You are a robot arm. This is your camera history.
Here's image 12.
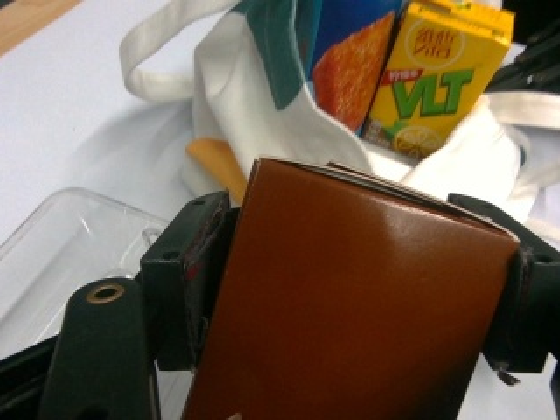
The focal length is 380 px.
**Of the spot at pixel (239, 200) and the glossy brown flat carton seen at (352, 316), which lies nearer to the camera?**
glossy brown flat carton seen at (352, 316)

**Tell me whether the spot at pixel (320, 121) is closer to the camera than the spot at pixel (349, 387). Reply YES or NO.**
NO

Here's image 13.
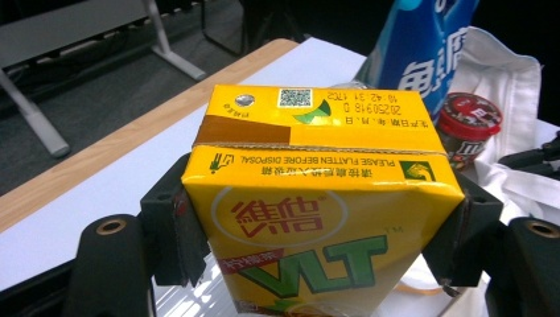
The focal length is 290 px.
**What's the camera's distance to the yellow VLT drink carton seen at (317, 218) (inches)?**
3.0

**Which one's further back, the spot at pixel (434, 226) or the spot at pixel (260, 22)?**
spot at pixel (260, 22)

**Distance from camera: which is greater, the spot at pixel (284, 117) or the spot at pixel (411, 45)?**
spot at pixel (411, 45)

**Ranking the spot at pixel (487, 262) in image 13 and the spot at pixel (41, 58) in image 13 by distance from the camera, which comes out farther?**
spot at pixel (41, 58) in image 13

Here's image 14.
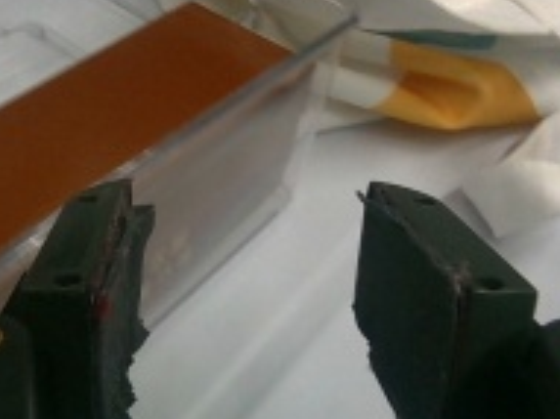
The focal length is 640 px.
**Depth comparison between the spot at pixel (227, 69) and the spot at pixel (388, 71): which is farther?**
spot at pixel (388, 71)

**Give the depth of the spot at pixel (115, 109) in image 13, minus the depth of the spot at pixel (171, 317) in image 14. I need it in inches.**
47.9

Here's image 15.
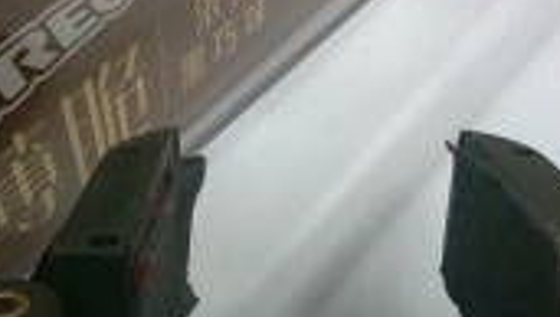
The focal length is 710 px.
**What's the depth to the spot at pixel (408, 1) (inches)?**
6.8

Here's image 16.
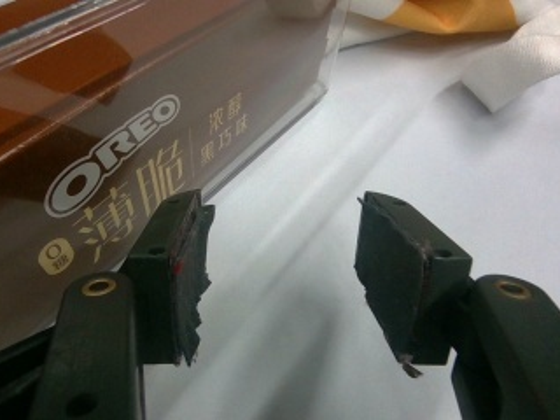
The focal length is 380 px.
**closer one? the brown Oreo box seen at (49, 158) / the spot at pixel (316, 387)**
brown Oreo box seen at (49, 158)

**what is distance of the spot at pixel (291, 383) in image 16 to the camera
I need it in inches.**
4.1

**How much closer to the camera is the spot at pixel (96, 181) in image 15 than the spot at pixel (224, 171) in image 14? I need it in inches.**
3.5

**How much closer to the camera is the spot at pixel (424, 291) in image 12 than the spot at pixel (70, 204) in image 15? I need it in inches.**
1.2

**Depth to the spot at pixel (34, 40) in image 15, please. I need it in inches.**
3.6

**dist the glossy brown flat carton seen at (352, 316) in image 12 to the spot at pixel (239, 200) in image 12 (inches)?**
5.2

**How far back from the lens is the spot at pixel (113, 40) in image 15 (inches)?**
4.2

